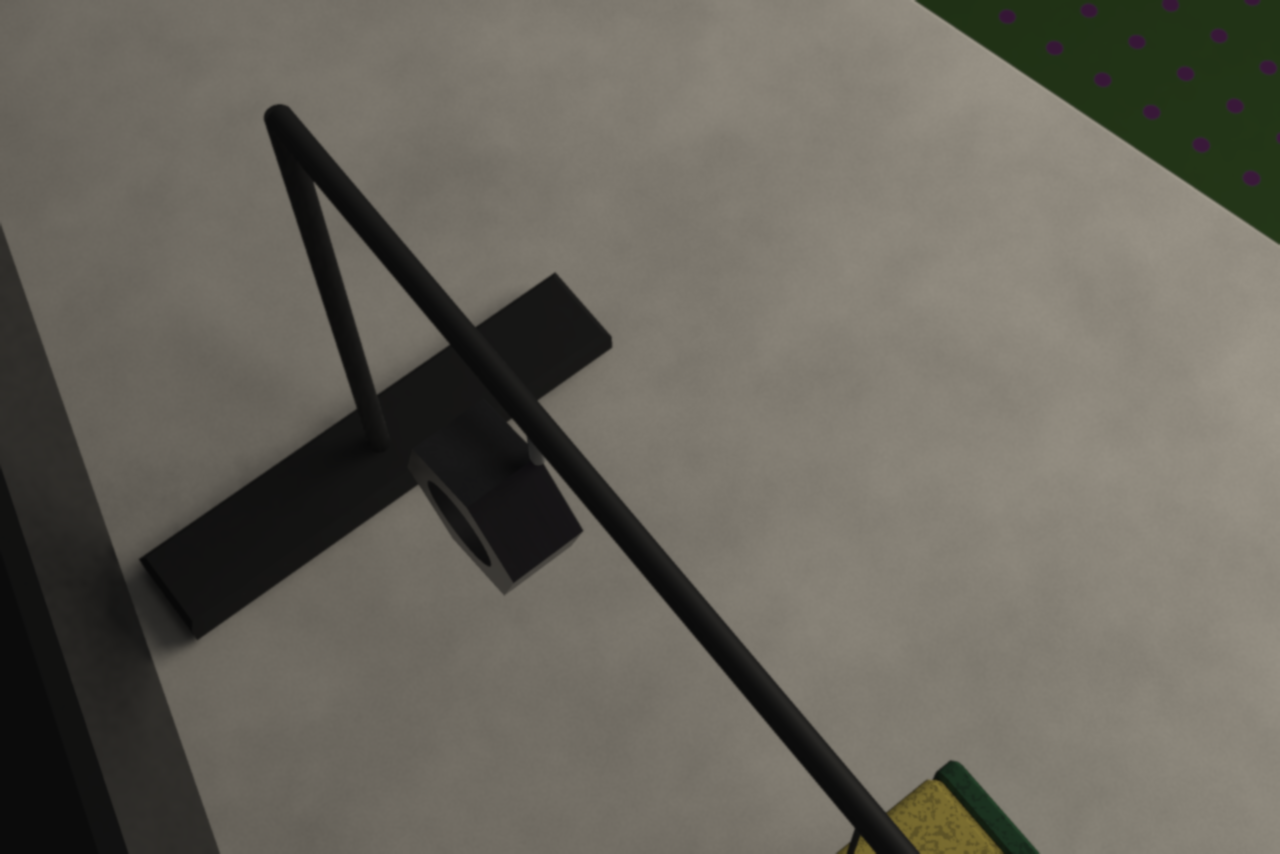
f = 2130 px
the nut at pixel x=494, y=496 camera range (centimeters): 47.6
pixel x=846, y=768 camera range (centimeters): 42.6
pixel x=497, y=746 camera range (centimeters): 63.5
pixel x=15, y=602 camera range (centimeters): 65.3
